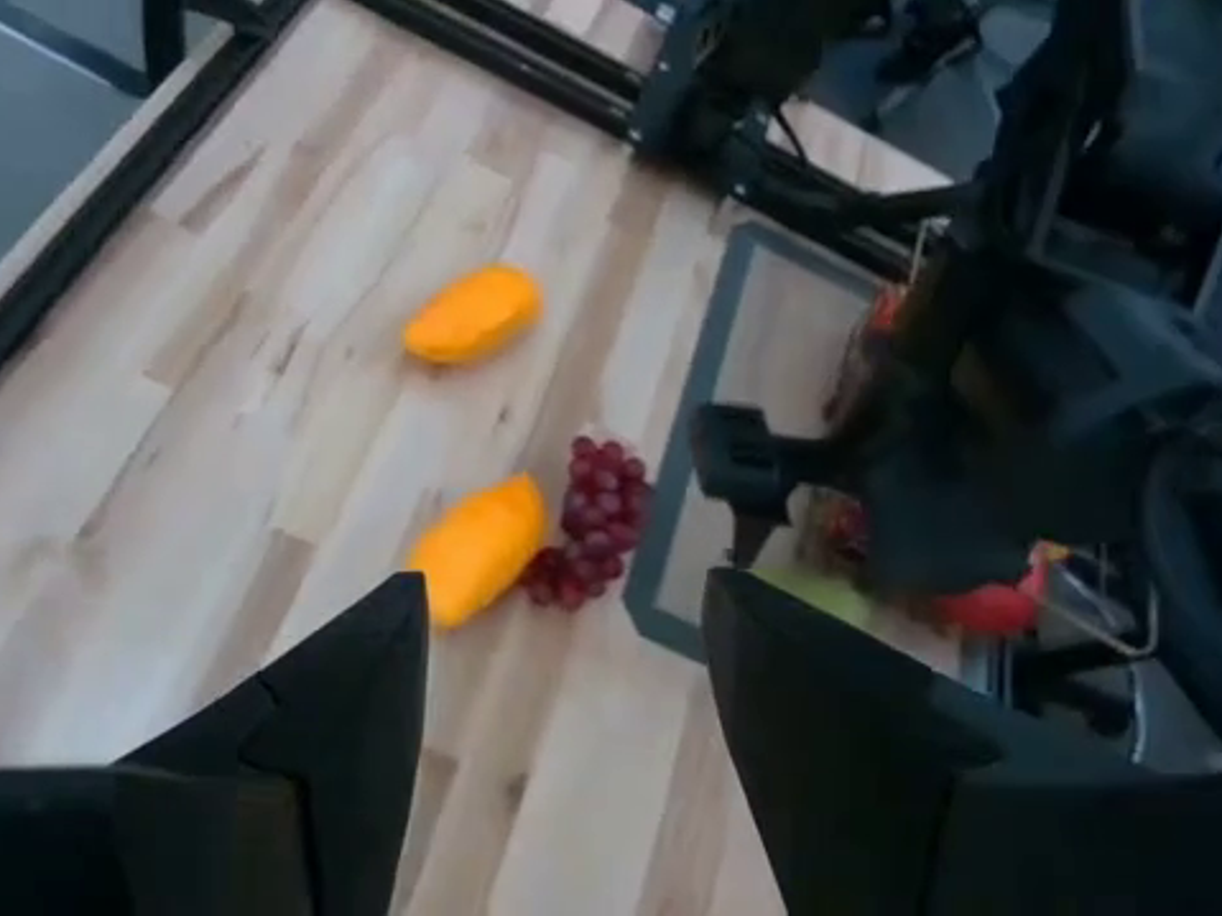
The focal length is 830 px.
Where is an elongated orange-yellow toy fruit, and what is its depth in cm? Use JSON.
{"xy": [478, 544], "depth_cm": 50.1}
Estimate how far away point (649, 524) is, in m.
0.597
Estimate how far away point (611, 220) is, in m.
0.710
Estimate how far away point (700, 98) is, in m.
0.700
